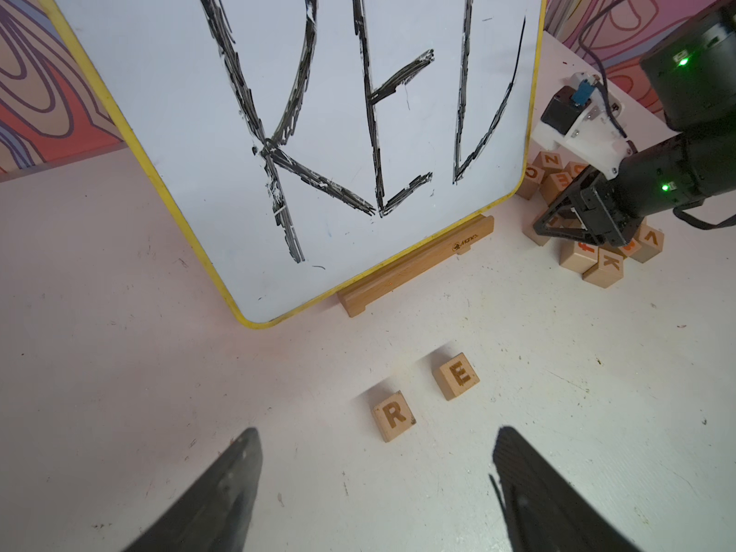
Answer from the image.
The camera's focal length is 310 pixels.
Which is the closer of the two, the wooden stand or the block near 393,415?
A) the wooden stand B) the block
B

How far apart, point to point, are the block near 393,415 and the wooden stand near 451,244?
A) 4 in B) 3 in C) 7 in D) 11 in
C

